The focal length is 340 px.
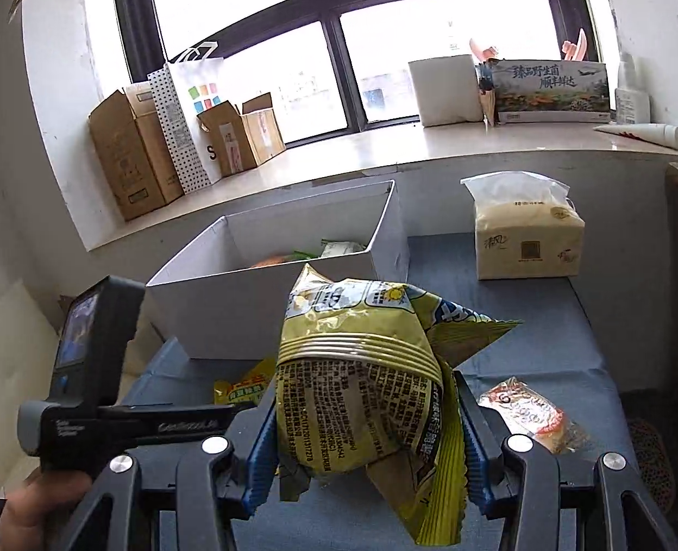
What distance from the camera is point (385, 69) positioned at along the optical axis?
88.8cm

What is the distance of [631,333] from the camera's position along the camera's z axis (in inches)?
19.47

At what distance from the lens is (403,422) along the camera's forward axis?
0.283 feet

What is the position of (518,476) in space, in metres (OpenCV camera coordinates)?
(0.042, 0.048, 0.061)

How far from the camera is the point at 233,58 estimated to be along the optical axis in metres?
0.955

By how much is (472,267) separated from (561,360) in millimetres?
194

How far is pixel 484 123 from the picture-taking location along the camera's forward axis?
2.225 feet

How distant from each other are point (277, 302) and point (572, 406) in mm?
284

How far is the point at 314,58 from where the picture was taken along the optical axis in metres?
0.915

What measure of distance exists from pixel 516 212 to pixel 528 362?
0.177m

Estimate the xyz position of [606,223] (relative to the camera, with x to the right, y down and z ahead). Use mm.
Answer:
(433, -93, 414)

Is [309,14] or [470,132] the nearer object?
[470,132]

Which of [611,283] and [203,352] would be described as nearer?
[203,352]

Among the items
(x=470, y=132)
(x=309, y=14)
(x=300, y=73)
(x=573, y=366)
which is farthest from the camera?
(x=300, y=73)

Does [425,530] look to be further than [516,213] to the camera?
No

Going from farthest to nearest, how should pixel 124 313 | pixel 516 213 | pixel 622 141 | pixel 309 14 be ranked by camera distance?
1. pixel 309 14
2. pixel 622 141
3. pixel 516 213
4. pixel 124 313

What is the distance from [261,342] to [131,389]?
0.761ft

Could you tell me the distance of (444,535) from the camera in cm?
7.0

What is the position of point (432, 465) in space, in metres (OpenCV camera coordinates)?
(0.027, 0.056, 0.085)

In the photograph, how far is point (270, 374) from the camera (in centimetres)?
32.6

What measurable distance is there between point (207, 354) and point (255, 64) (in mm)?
1006

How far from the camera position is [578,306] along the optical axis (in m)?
0.300

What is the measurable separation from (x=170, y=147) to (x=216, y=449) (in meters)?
0.990
